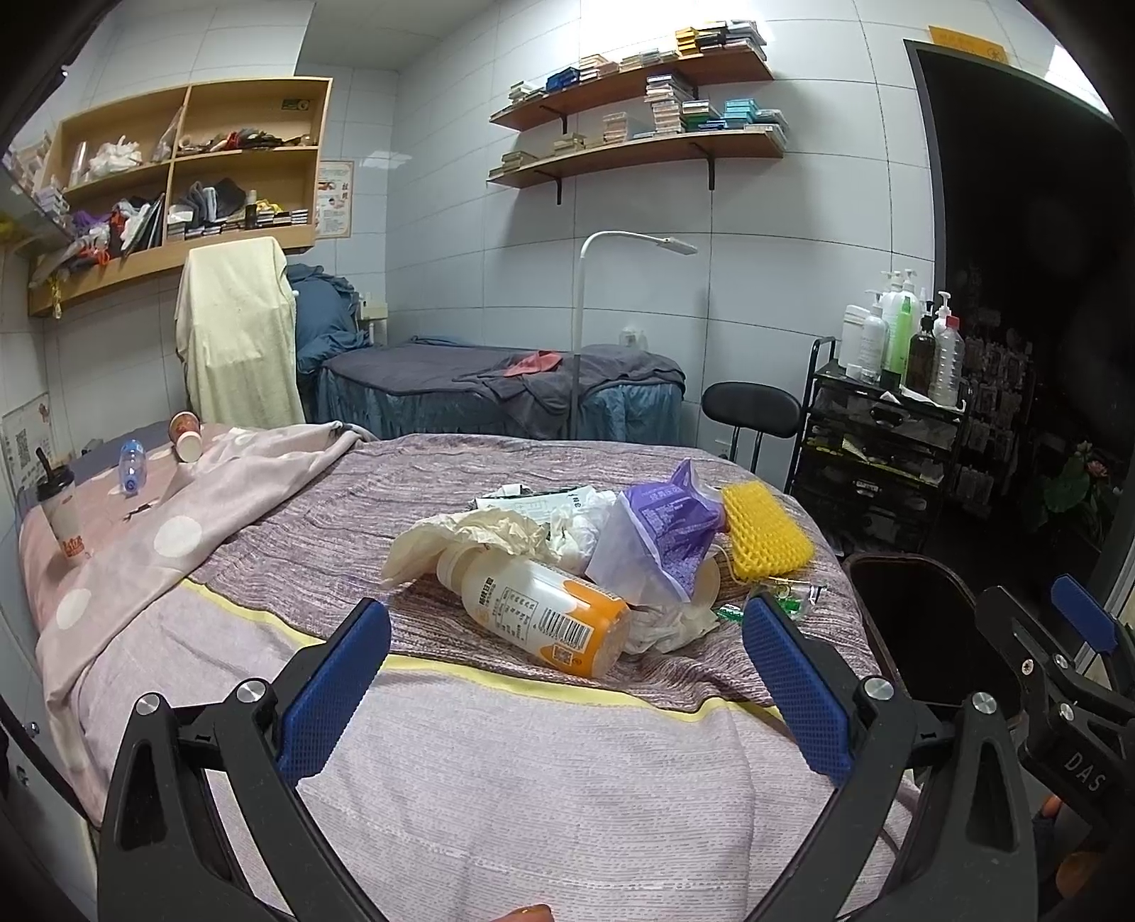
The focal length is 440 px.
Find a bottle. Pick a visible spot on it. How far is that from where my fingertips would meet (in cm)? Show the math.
Where the fingertips would meet: at (568, 590), depth ≈ 13.1 cm
Bottle: at (561, 619), depth ≈ 25.5 cm
Ahead = object depth - fingertip depth = 25.5 - 13.1 = 12.4 cm
Right of the fingertips ≈ -0.5 cm
Down from the fingertips ≈ 5.2 cm
Straight-line distance = √(ahead² + right² + down²) = √(12.4² + (-0.5)² + 5.2²) = 13.5 cm
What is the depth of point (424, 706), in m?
0.220
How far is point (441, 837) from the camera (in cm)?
14.2
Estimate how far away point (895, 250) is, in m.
0.844
